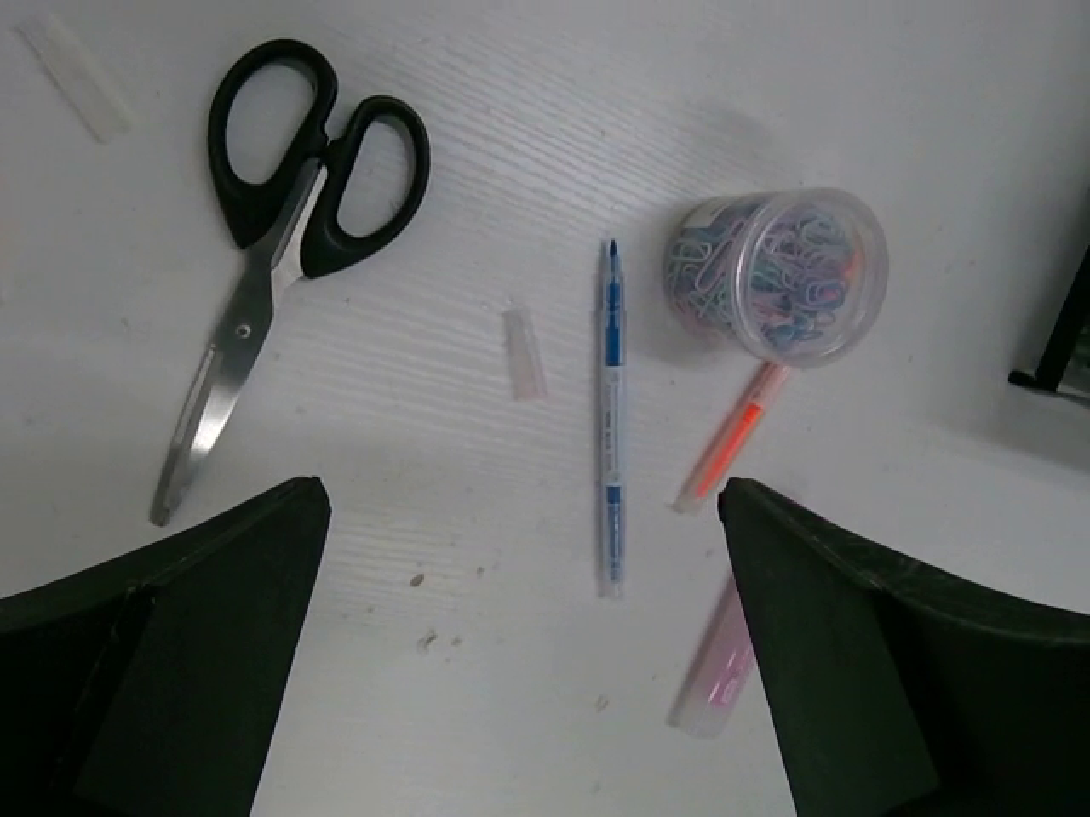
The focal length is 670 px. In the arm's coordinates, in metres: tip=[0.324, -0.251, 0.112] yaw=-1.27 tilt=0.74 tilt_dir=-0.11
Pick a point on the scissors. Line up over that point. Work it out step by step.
Scissors: pixel (290, 205)
Going straight down, the gripper lands at: (440, 405)
Error right in the picture ≈ -0.045 m
Error up in the picture ≈ 0.068 m
Picture right, in the arm's axes = (cos(yaw), sin(yaw)) = (cos(-1.27), sin(-1.27)) = (0.296, -0.955)
Picture up, in the arm's axes = (-sin(yaw), cos(yaw)) = (0.955, 0.296)
Move = error right × picture right + error up × picture up = -0.045 × (0.296, -0.955) + 0.068 × (0.955, 0.296) = (0.052, 0.063) m
Goal = tip + move = (0.324, -0.251) + (0.052, 0.063) = (0.376, -0.188) m
Length of the move = √(0.052² + 0.063²) = 0.082 m
Lined up before moving (within 0.02 m)? 0.082 ≥ 0.02, so no
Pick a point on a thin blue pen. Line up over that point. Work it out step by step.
Thin blue pen: pixel (610, 426)
Going straight down, the gripper lands at: (440, 405)
Error right in the picture ≈ 0.065 m
Error up in the picture ≈ -0.012 m
Picture right, in the arm's axes = (cos(yaw), sin(yaw)) = (cos(-1.27), sin(-1.27)) = (0.296, -0.955)
Picture up, in the arm's axes = (-sin(yaw), cos(yaw)) = (0.955, 0.296)
Move = error right × picture right + error up × picture up = 0.065 × (0.296, -0.955) + (-0.012) × (0.955, 0.296) = (0.008, -0.066) m
Goal = tip + move = (0.324, -0.251) + (0.008, -0.066) = (0.332, -0.317) m
Length of the move = √(0.008² + (-0.066)²) = 0.066 m
Lined up before moving (within 0.02 m)? 0.066 ≥ 0.02, so no
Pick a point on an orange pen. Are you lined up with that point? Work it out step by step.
Orange pen: pixel (729, 448)
Going straight down, the gripper lands at: (440, 405)
Error right in the picture ≈ 0.121 m
Error up in the picture ≈ -0.026 m
Picture right, in the arm's axes = (cos(yaw), sin(yaw)) = (cos(-1.27), sin(-1.27)) = (0.296, -0.955)
Picture up, in the arm's axes = (-sin(yaw), cos(yaw)) = (0.955, 0.296)
Move = error right × picture right + error up × picture up = 0.121 × (0.296, -0.955) + (-0.026) × (0.955, 0.296) = (0.011, -0.123) m
Goal = tip + move = (0.324, -0.251) + (0.011, -0.123) = (0.335, -0.374) m
Length of the move = √(0.011² + (-0.123)²) = 0.123 m
Lined up (within 0.02 m)? 0.123 ≥ 0.02, so no
